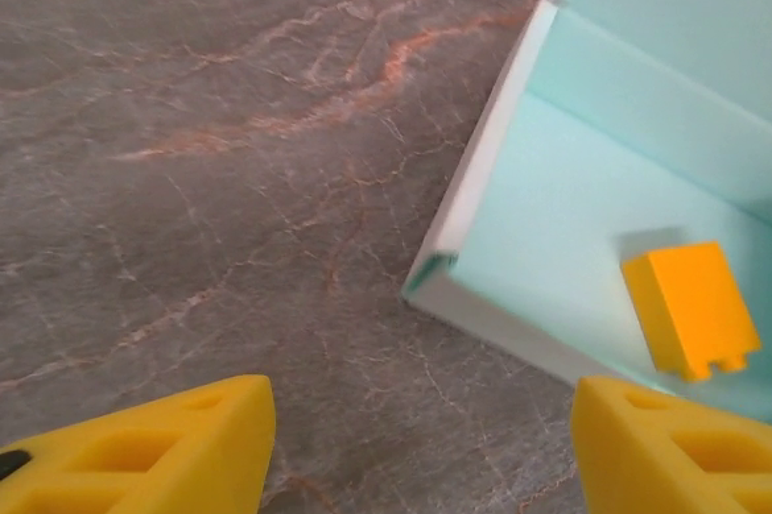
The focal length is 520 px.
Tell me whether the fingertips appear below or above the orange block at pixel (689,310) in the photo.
Below
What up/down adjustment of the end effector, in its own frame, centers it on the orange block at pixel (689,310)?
Down 1.3 in
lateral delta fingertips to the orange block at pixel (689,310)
Right 3.4 in
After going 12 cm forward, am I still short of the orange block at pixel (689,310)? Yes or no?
No
